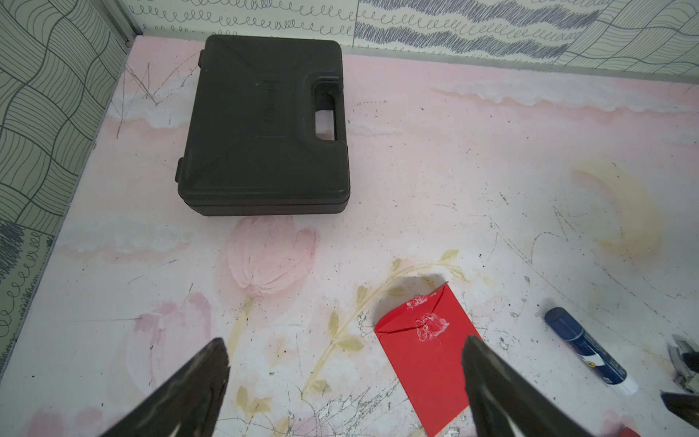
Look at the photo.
straight-line distance the point at (259, 182) to the black moulded plastic case at (264, 124) (inches): 2.8
depth reading for the point at (164, 256) (inches): 11.5
the black moulded plastic case at (264, 124) z distance from camera (inches): 11.4
nearest to cam (the point at (605, 162)|the point at (360, 328)): point at (360, 328)
depth to the point at (259, 182) (inches): 10.4
